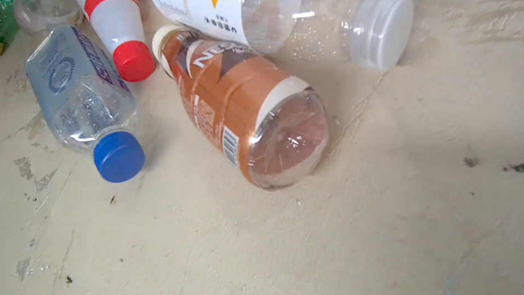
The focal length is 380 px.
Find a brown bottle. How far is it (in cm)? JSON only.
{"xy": [257, 110], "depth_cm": 18.9}
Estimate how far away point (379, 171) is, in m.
0.212
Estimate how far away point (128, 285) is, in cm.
26.6
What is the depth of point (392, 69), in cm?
22.9
